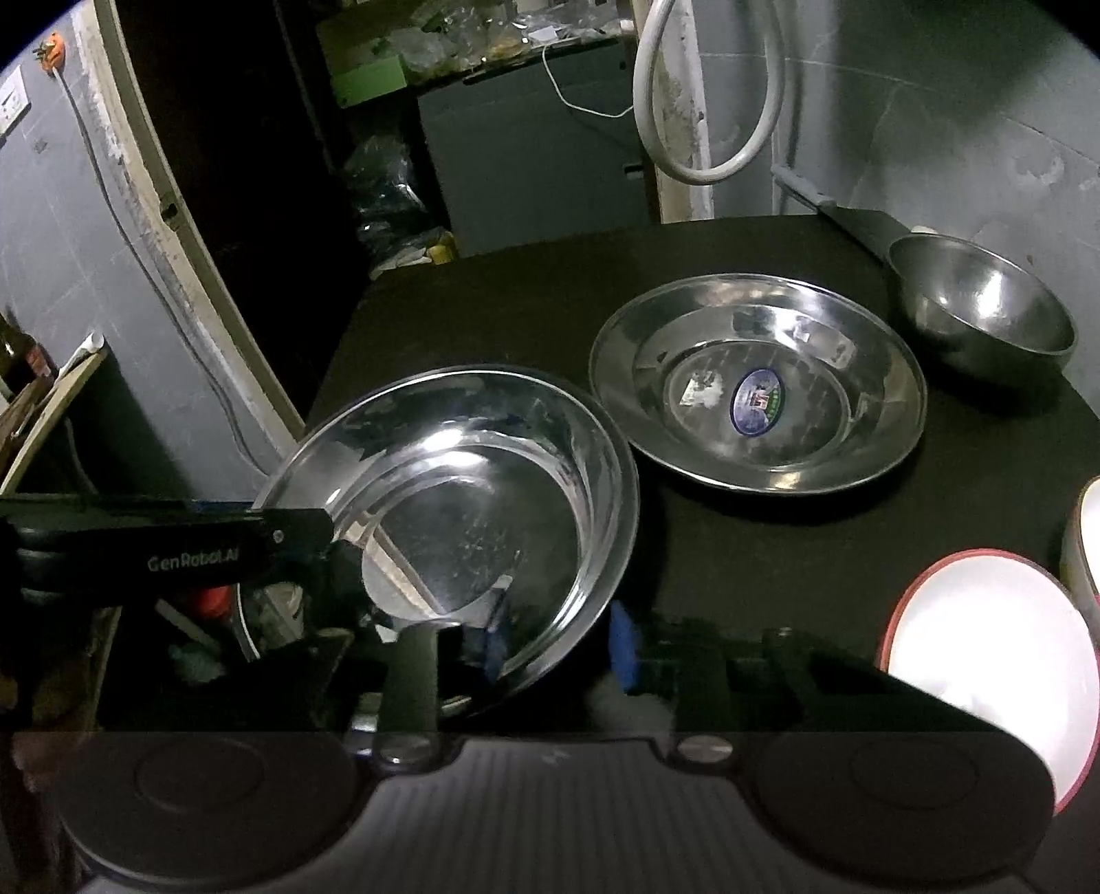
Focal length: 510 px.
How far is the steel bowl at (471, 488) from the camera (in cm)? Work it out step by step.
Actual size ~ 12.0 cm
Edge pixels: (355, 617), (599, 405)
Apparent size = sqrt((599 - 355)**2 + (617 - 405)**2) = 323 px
Distance = focal length * actual size / apparent size = 510 * 12.0 / 323 = 18.9 cm
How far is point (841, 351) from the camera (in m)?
0.217
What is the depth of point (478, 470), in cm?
20.7
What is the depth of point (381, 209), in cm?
129.1
